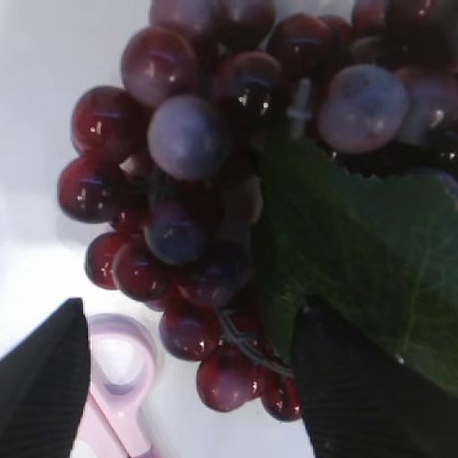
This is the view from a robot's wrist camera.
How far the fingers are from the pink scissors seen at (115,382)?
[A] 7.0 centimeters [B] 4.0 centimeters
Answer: A
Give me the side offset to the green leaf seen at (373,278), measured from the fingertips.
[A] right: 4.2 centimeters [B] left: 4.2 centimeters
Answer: A
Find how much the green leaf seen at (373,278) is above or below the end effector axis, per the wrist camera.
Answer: Up: 1.5 centimeters.
